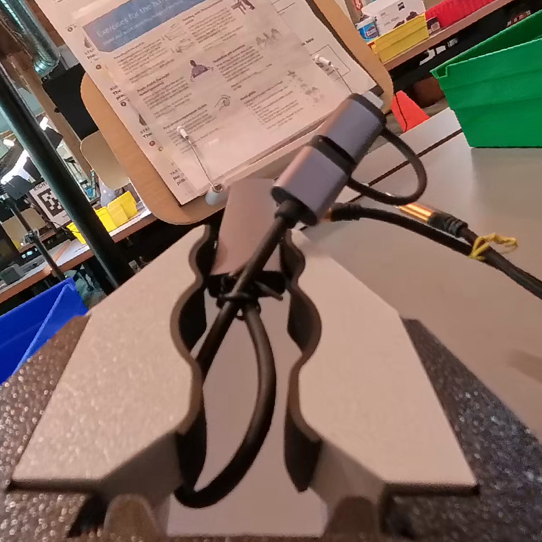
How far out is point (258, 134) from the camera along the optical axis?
0.50 meters

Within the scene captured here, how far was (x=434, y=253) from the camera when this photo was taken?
0.35 m

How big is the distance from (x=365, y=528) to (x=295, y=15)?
2.007ft

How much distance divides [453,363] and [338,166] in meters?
0.07

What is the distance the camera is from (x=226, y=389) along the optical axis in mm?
315

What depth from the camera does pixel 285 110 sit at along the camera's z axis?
517mm

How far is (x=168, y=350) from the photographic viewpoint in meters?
0.09

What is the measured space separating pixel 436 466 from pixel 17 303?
6.379 ft

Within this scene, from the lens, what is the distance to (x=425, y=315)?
28.7 centimetres

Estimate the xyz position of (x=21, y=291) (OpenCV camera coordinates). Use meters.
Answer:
(-1.038, 0.084, 1.721)

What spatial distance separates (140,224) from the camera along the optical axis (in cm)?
171.8

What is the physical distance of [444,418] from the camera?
0.07 metres

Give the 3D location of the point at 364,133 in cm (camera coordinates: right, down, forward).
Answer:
(2.7, -4.1, 12.9)

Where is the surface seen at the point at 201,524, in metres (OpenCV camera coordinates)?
(-0.036, 0.128, 0.215)

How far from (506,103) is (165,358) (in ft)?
1.56

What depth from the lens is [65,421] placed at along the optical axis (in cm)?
7.0
